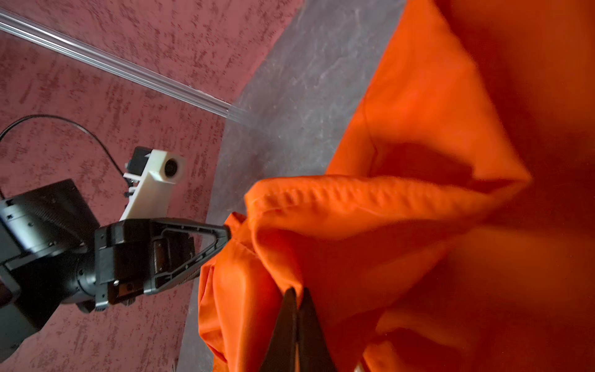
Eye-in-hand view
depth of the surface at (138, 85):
61.0 centimetres
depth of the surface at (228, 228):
21.2 centimetres
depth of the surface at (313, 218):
9.8 centimetres
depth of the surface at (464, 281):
9.2 centimetres
